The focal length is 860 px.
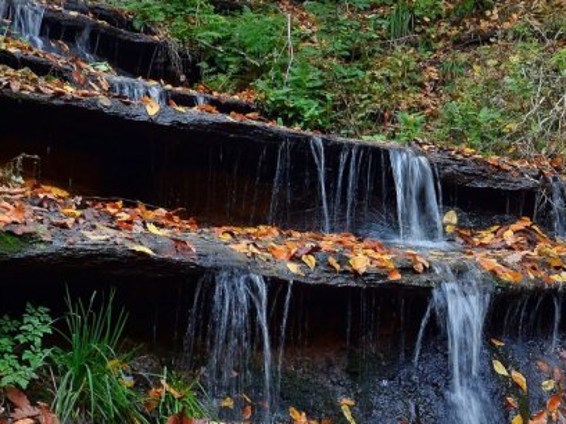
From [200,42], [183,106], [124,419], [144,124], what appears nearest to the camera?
[124,419]

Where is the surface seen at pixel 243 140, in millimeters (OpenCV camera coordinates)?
(-264, -545, 6702)

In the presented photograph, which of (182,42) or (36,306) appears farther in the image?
(182,42)

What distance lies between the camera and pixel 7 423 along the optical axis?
3995mm

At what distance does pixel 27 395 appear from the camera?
432 cm

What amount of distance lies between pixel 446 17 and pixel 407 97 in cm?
205

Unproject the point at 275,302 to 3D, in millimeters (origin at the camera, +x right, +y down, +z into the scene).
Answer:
(-18, 511, 4989)

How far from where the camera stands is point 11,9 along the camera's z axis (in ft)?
30.9

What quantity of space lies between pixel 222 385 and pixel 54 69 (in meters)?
3.81

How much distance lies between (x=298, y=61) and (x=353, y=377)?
5214 millimetres

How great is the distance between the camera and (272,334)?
5.03m

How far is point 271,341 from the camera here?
5.03 m

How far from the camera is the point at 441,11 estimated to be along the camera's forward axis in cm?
1067

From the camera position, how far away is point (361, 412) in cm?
499

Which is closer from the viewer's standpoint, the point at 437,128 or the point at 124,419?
the point at 124,419

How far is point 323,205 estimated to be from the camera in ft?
22.5

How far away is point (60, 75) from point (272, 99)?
2.28m

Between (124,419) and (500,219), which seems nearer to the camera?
(124,419)

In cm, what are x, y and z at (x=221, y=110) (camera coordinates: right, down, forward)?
(-54, -97, 841)

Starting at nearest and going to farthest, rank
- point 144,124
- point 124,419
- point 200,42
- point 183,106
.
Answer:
point 124,419 → point 144,124 → point 183,106 → point 200,42

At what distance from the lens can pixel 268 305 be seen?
4966mm

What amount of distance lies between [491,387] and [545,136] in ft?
9.51

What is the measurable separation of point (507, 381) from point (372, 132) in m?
4.18
